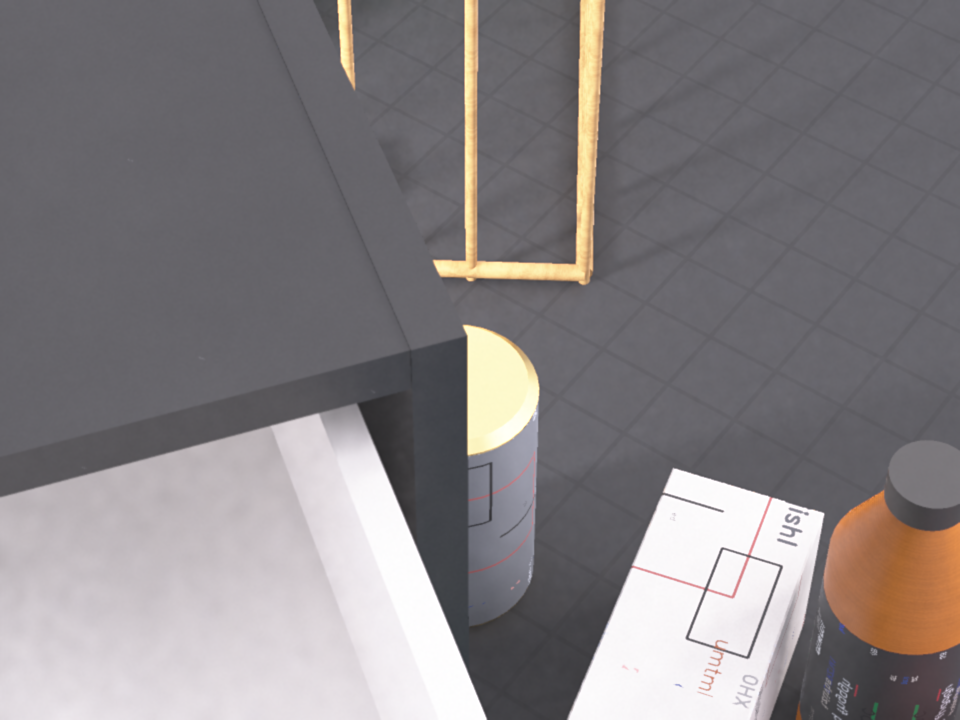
Operator: Of the spot at pixel (849,558) and the spot at pixel (358,126), which one is farther from the camera? Answer in a sentence.
Robot: The spot at pixel (849,558) is the farther one.
Operator: Estimate how far from the lens the spot at pixel (31,719) is. Measure in centimeters. Tell me briefly.
Robot: Approximately 49.2 cm.
Operator: Does the gap between the lens and the spot at pixel (205,672) exceed 100 cm?
Robot: no
Operator: Checking: how far is the spot at pixel (755,558) from my camera right now in centimeters? Tell me briefly.
Robot: About 89.3 cm.
